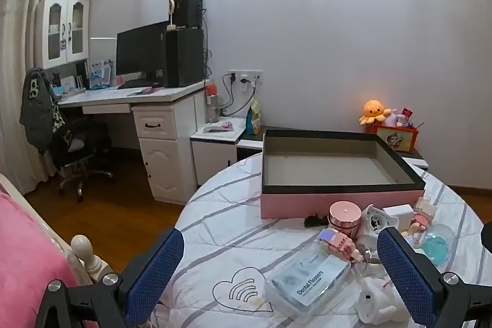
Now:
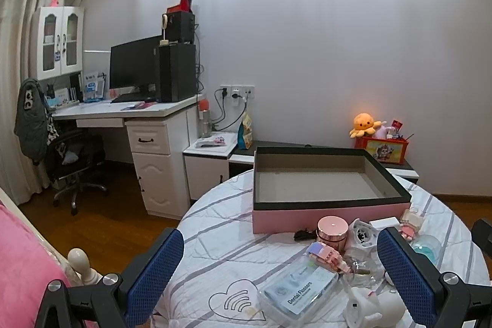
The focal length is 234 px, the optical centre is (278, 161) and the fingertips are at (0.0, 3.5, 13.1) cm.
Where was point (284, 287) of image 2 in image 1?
[293, 277]
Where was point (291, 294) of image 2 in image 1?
[301, 284]
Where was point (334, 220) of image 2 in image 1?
[347, 206]
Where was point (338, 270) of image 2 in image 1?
[351, 259]
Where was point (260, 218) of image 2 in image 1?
[269, 202]
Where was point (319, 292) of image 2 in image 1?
[330, 283]
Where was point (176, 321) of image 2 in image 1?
[178, 311]
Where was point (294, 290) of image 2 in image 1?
[304, 279]
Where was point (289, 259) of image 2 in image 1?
[298, 247]
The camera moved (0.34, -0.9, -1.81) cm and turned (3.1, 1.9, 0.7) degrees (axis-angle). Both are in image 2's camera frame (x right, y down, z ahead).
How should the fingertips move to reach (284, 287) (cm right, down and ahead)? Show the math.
In image 1: (293, 277)
Lens distortion: too large to triangulate
Depth by eye ≈ 23.3 cm
Right of the camera ≈ 0.6 cm
Down from the camera ≈ 14.0 cm
From the fingertips = (right, down, depth) - fingertips = (0.6, 14.0, 23.3) - (0.0, 3.5, 13.1) = (0.6, 10.5, 10.2) cm
Between the fingers? no
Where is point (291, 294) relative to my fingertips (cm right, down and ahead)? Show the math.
In image 1: (301, 284)
Lens distortion: too large to triangulate
Depth by eye ≈ 22.5 cm
Right of the camera ≈ 1.5 cm
Down from the camera ≈ 14.4 cm
From the fingertips = (right, down, depth) - fingertips = (1.5, 14.4, 22.5) - (0.0, 3.5, 13.1) = (1.5, 10.9, 9.4) cm
Between the fingers? no
